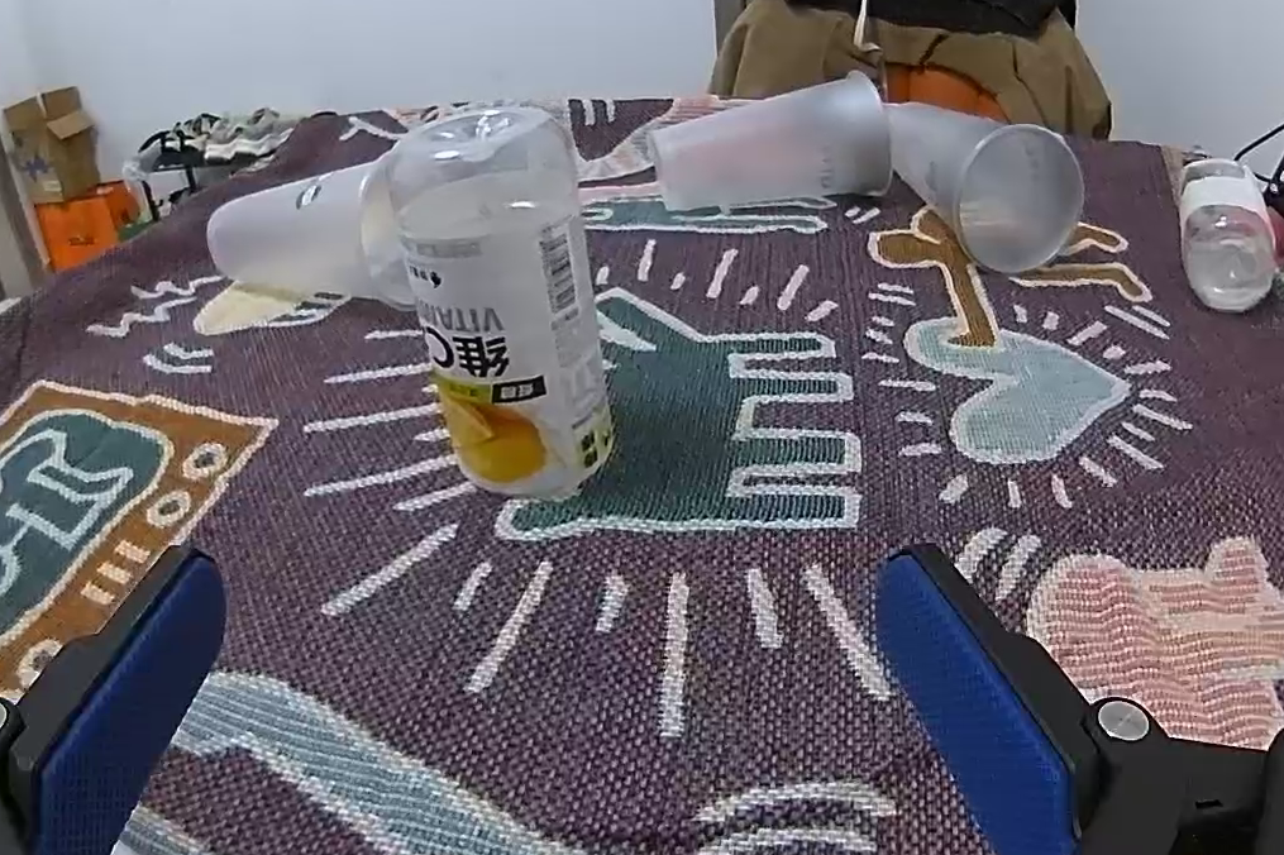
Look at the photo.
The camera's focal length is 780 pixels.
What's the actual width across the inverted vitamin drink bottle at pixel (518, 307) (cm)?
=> A gripper closing on the inverted vitamin drink bottle at pixel (518, 307) needs an opening of about 5.8 cm.
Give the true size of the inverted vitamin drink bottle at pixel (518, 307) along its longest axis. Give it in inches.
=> The longest side of the inverted vitamin drink bottle at pixel (518, 307) is approximately 5.4 in.
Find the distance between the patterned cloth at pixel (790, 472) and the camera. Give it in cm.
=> The estimated depth of the patterned cloth at pixel (790, 472) from the camera is 28.0 cm.
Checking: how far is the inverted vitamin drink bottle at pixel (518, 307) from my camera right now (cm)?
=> The depth of the inverted vitamin drink bottle at pixel (518, 307) is 24.6 cm.
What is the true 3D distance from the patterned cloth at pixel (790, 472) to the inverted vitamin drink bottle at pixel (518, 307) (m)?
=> The distance separating the patterned cloth at pixel (790, 472) and the inverted vitamin drink bottle at pixel (518, 307) is roughly 0.122 m.
